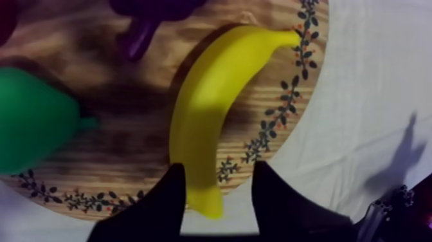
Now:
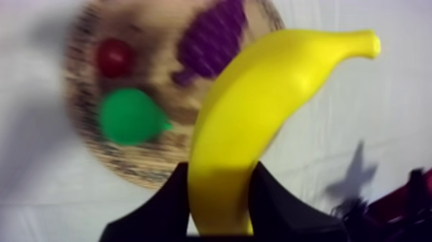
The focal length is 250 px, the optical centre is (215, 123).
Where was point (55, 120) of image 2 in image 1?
out of view
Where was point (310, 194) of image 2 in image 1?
[344, 192]
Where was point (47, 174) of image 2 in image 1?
out of view
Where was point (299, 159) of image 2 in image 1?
[331, 148]
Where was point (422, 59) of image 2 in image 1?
out of view
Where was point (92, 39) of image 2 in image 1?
out of view
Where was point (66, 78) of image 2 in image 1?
out of view
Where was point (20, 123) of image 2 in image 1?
out of view
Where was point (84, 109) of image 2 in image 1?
out of view
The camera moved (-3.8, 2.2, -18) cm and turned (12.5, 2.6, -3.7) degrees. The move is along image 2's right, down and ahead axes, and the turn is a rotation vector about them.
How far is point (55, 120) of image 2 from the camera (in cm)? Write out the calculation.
In image 1: out of view, so can't triangulate
Estimated depth ≈ 30.1 cm
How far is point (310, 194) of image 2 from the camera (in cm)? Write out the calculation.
In image 1: (344, 192)
Lens distortion: too large to triangulate
Estimated depth ≈ 43.5 cm
